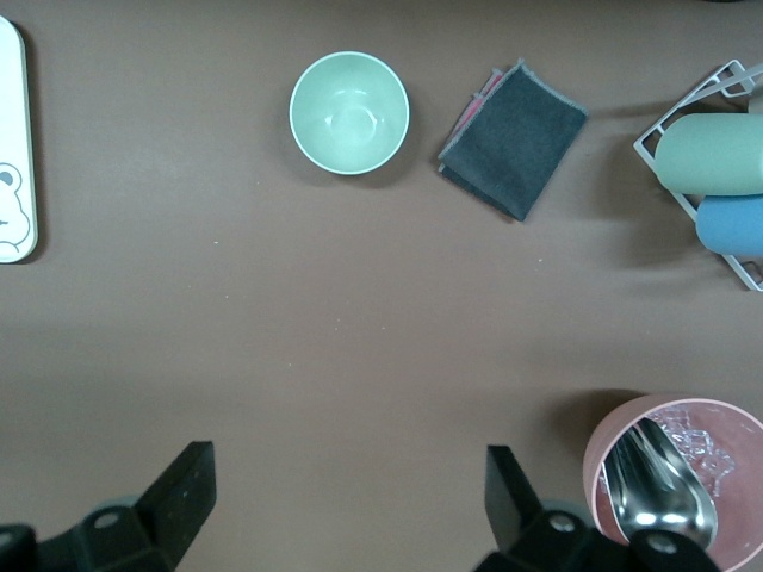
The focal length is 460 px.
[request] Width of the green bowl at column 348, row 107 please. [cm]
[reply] 12.1 centimetres
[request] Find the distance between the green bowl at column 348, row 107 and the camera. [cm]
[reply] 50.0 centimetres
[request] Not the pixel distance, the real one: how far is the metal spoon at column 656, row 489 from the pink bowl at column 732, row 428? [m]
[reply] 0.109 metres
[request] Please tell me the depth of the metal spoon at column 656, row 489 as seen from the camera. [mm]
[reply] 490 millimetres
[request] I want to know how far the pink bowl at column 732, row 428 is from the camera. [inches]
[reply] 19.6 inches
